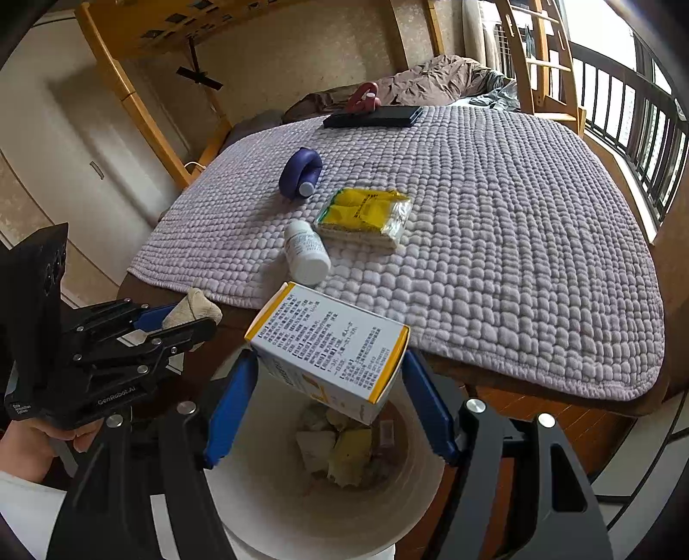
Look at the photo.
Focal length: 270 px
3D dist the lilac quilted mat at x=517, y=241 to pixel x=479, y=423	180 millimetres.
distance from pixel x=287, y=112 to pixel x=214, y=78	790 millimetres.
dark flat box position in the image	x=373, y=116
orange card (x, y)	Orange card not visible.
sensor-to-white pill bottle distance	196 millimetres.
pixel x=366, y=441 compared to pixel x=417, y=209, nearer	Pixel x=417, y=209.
